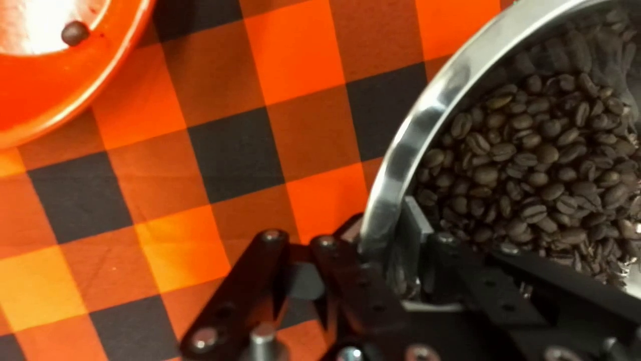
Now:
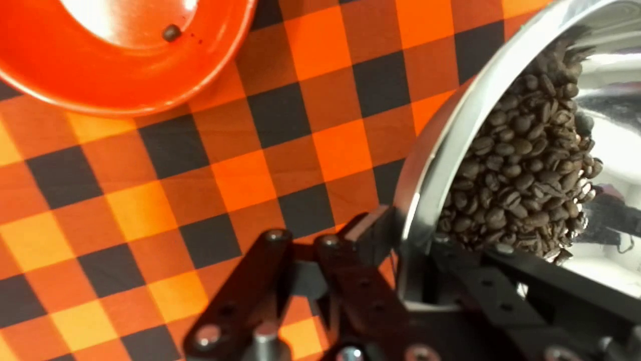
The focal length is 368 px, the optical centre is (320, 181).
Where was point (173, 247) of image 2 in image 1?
[80, 342]
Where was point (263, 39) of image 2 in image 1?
[211, 46]
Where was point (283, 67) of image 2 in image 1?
[242, 86]
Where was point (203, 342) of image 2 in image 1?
on the gripper
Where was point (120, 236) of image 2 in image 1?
[3, 325]
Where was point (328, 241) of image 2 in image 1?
on the gripper
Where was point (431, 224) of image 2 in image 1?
moved
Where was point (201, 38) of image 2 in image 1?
[110, 38]
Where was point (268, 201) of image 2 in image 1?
[220, 279]
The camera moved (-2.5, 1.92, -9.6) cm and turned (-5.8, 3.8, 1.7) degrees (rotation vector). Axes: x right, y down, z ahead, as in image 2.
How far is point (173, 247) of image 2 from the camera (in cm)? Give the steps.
Same point in image 1: (80, 342)
Lens distortion: small
Corrected for the turn = (80, 342) rotated by (5.8, -3.8, -1.7) degrees = (59, 313)
Disparity in x = 59 − 173 = -114 px
Pixels from centre = 59 − 320 = -261 px
Depth = (focal length × move right − pixels from centre × move ahead) ÷ disparity = (368 × (-2.5) − (-261) × (-9.6)) ÷ (-114) = (-920 − 2505.6) ÷ (-114) = -3425.6 ÷ (-114) = 30.0 cm
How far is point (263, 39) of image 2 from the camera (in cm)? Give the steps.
Same point in image 1: (211, 46)
Lens distortion: small
Corrected for the turn = (211, 46) rotated by (5.8, -3.8, -1.7) degrees = (173, 2)
Disparity in x = 173 − 263 = -90 px
Pixels from centre = 173 − 320 = -147 px
Depth = (focal length × move right − pixels from centre × move ahead) ÷ disparity = (368 × (-2.5) − (-147) × (-9.6)) ÷ (-90) = (-920 − 1411.2) ÷ (-90) = -2331.2 ÷ (-90) = 25.9 cm
